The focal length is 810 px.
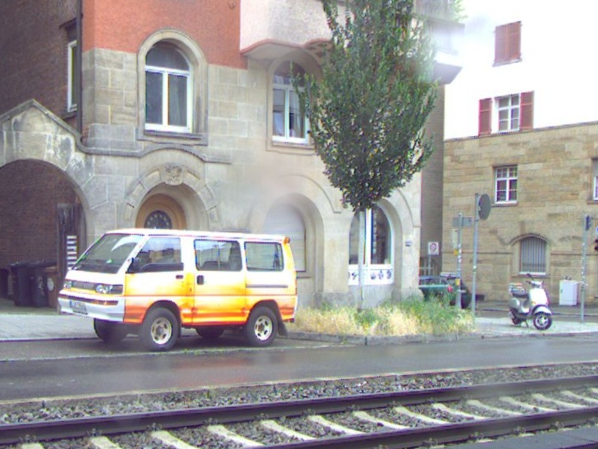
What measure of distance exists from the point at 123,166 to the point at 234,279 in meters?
5.22

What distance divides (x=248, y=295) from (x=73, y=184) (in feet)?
17.5

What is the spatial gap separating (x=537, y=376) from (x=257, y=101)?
11094 mm

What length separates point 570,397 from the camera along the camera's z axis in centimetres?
1091

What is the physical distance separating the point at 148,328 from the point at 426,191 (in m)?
37.0

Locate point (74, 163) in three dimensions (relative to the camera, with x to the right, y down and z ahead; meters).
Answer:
(-4.85, -1.30, 17.07)

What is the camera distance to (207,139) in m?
19.6

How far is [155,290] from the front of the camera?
12.9 m

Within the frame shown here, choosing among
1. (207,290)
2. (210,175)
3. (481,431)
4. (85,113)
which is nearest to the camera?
(481,431)

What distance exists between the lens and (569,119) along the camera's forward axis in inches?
1560

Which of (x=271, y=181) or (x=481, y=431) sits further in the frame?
(x=271, y=181)

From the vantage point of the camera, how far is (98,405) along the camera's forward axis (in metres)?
7.68

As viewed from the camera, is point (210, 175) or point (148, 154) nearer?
point (148, 154)

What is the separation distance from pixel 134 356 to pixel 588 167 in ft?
101

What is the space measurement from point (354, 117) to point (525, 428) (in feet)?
34.0

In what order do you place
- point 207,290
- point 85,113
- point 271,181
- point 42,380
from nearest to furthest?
point 42,380
point 207,290
point 85,113
point 271,181

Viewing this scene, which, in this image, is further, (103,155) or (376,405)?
(103,155)

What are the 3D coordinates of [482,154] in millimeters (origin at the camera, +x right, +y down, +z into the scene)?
(8548, -3205, 42626)

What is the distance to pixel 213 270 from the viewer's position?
13.8m

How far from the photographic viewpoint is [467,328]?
18539 millimetres

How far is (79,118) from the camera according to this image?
58.3ft

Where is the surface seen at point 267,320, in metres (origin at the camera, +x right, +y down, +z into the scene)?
(-0.61, 1.66, 14.80)

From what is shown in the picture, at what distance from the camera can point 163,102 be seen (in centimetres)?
1914
